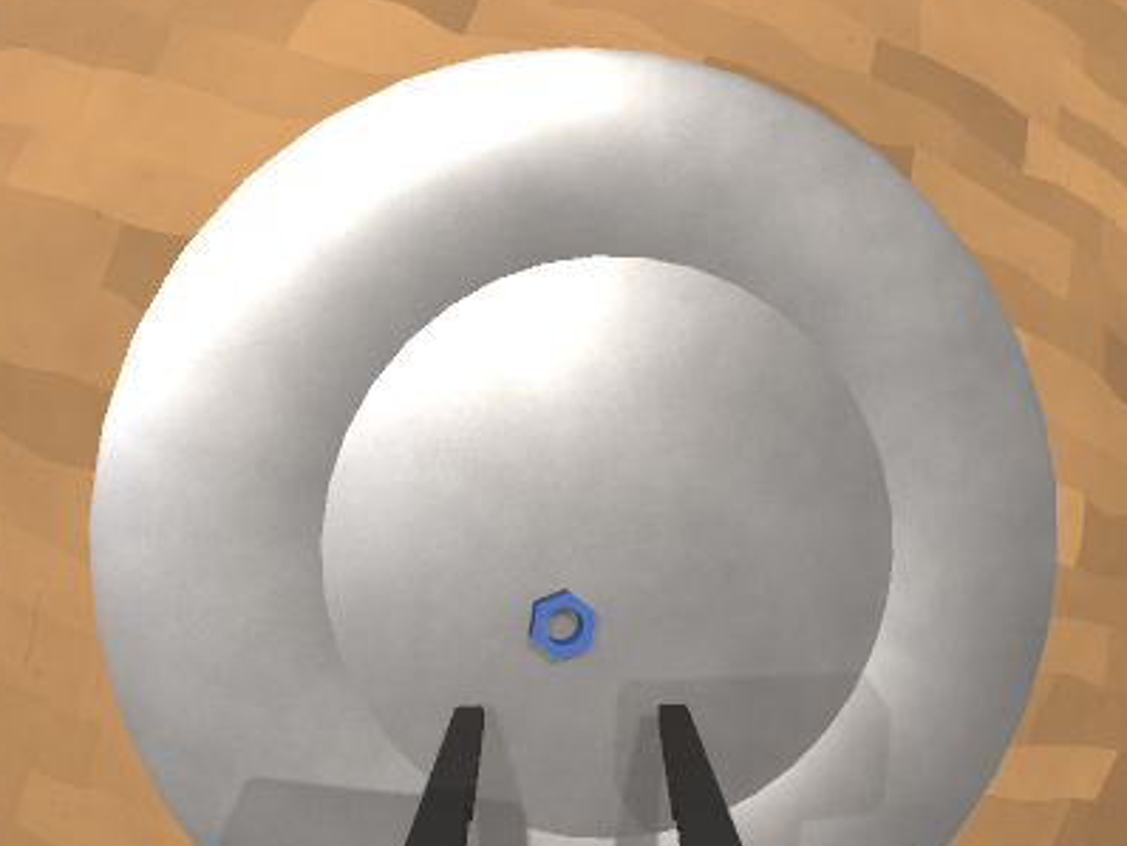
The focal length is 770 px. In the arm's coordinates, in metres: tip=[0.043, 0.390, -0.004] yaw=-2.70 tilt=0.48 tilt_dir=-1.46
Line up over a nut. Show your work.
Nut: pixel (576, 638)
Spot straight below the gripper: (563, 701)
Gap right in the picture ≈ 0.002 m
Gap up in the picture ≈ 0.016 m
Picture right, in the arm's axes = (cos(yaw), sin(yaw)) = (cos(-2.70), sin(-2.70)) = (-0.904, -0.427)
Picture up, in the arm's axes = (-sin(yaw), cos(yaw)) = (0.427, -0.904)
Move = gap right · picture right + gap up · picture up = 0.002 · (-0.904, -0.427) + 0.016 · (0.427, -0.904) = (0.005, -0.015) m
Goal = tip + move = (0.043, 0.390) + (0.005, -0.015) = (0.048, 0.375) m
Length of the move = √(0.005² + (-0.015)²) = 0.016 m
Lined up to begin with (within 0.02 m)? 0.016 < 0.02, so yes
